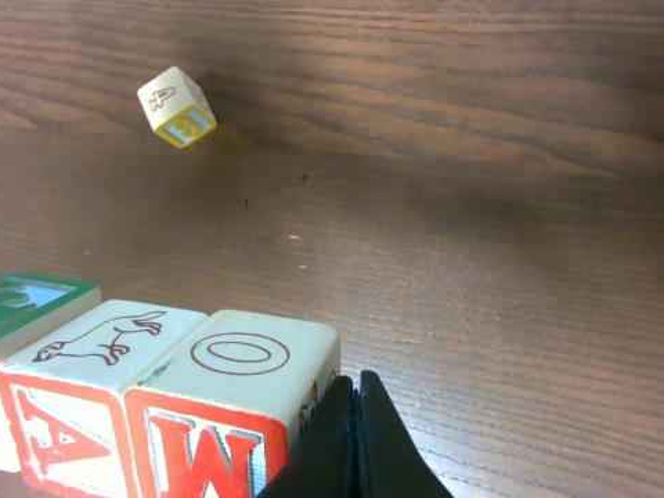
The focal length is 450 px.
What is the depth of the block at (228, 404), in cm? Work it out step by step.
Actual size ≈ 3.2 cm
Edges: (126, 404), (316, 404)
Size in the image = 316 − 126 = 190 px
Depth = focal length × actual size / size in the image = 450 × 3.2 / 190 = 7.6 cm
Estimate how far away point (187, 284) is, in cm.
26.9
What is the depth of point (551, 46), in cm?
23.7
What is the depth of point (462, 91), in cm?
24.5
